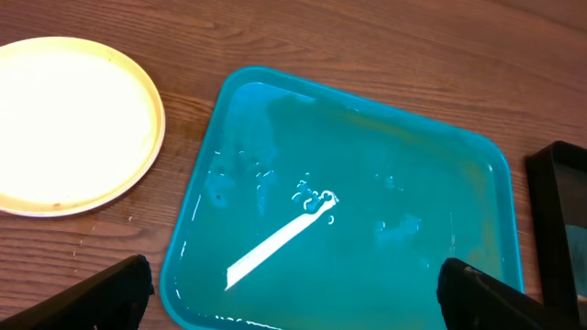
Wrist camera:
<question>I need to know which is nearer the camera, the black tray at x=559, y=229 or the plates at x=69, y=124. Tell me briefly.</question>
<answer>the plates</answer>
<question>At what distance from the camera does the surface at x=51, y=97 appear? Tell me briefly.</question>
<answer>Maybe 30.8 cm.</answer>
<question>How far from the camera would you say the surface at x=84, y=86 is? Answer in a sentence.</question>
<answer>I'd estimate 32.1 cm.</answer>
<question>What is the depth value of the surface at x=251, y=267? Tell me briefly.</question>
<answer>Depth: 30.6 cm.</answer>
<question>Find out if the surface at x=501, y=27 is farther than 40 cm from the camera</question>
<answer>yes</answer>
<question>Compare the surface at x=359, y=209 with the surface at x=102, y=203: which one is closer to the camera? Tell me briefly.</question>
<answer>The surface at x=102, y=203, I think.</answer>
<question>How far does the surface at x=433, y=198 lie from the point of view of this shot? Answer in a sentence.</question>
<answer>The surface at x=433, y=198 sits about 38.9 cm away.</answer>
